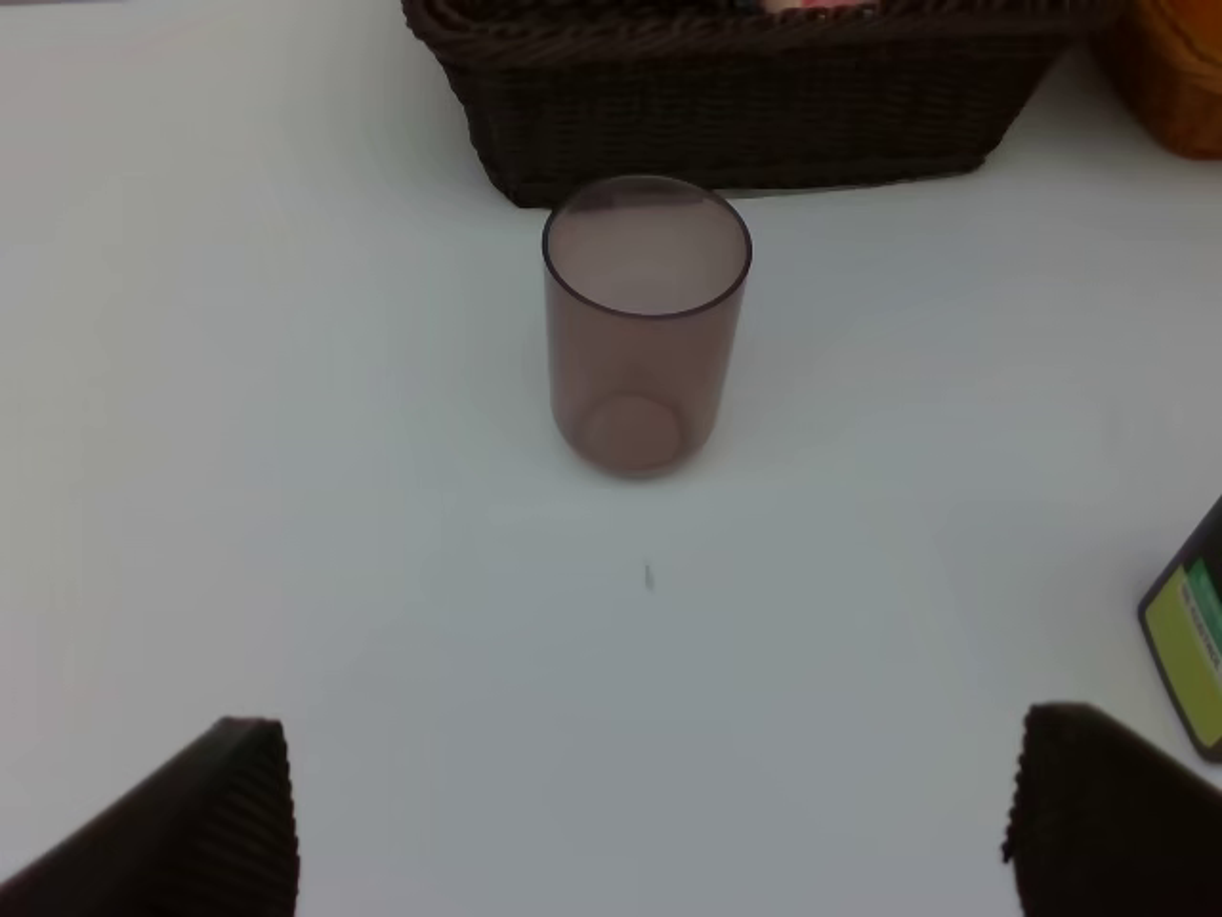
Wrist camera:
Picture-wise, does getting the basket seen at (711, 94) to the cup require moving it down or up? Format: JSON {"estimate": "down"}
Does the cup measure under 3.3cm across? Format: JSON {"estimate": false}
